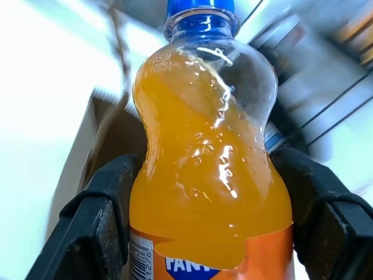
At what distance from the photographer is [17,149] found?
24.1cm

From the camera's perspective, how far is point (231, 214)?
0.067 meters

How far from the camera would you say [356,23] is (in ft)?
1.707

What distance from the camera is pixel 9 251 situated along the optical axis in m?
0.178

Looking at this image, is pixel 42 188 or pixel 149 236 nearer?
pixel 149 236

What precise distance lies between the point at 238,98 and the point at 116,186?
49 millimetres

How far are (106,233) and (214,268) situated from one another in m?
0.029

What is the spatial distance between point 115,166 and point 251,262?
5.0 cm

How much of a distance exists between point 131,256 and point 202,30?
0.079 m

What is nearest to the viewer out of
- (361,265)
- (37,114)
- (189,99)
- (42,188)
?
(361,265)

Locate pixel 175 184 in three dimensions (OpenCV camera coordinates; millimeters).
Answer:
(-3, 13, 72)

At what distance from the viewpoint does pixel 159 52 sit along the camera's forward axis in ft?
0.297

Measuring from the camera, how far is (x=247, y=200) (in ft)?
0.225

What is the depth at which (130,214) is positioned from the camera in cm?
7.3

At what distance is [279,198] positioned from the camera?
0.236ft

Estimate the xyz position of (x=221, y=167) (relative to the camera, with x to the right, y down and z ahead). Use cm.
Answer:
(1.0, 0.8, 7.2)

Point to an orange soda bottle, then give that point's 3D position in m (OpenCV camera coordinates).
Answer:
[211, 166], at (0.007, 0.008, 0.072)

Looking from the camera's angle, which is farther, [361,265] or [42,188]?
[42,188]
